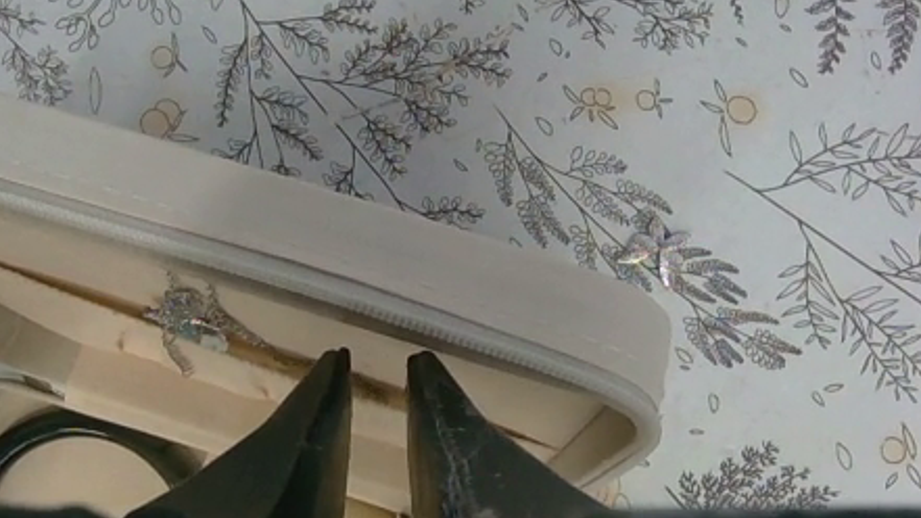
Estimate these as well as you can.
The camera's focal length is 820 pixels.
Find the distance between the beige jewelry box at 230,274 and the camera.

Roughly 12.4 cm.

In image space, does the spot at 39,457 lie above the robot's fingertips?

No.

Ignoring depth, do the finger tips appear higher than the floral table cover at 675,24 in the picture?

No.

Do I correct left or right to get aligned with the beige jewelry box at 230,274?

Left.

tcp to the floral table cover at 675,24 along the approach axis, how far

Roughly 12.7 cm.

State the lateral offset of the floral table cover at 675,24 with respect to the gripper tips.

8.6 cm to the right.

